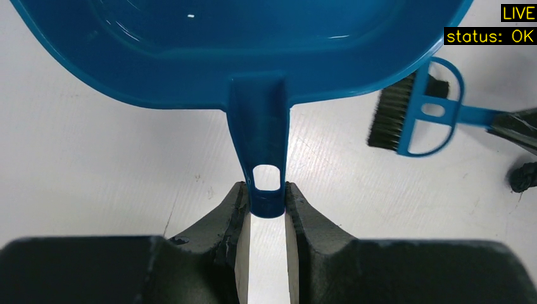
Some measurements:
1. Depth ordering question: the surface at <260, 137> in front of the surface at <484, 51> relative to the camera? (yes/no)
Yes
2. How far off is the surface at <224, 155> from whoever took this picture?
About 27 cm
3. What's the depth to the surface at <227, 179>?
About 28 cm
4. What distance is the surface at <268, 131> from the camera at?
About 10 cm
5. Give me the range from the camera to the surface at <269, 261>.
About 30 cm
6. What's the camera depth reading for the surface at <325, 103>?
About 28 cm
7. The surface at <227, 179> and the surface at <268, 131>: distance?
About 18 cm
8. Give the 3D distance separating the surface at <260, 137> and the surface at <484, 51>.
About 34 cm
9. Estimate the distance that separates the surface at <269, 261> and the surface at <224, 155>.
About 13 cm
